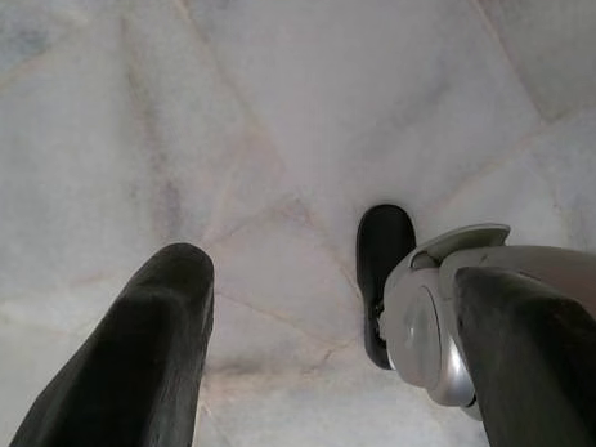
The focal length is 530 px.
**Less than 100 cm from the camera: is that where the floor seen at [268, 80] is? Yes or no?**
yes

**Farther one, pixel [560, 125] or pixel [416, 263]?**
pixel [560, 125]

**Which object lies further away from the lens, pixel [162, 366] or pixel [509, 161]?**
pixel [509, 161]

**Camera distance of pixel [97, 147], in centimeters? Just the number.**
64.2

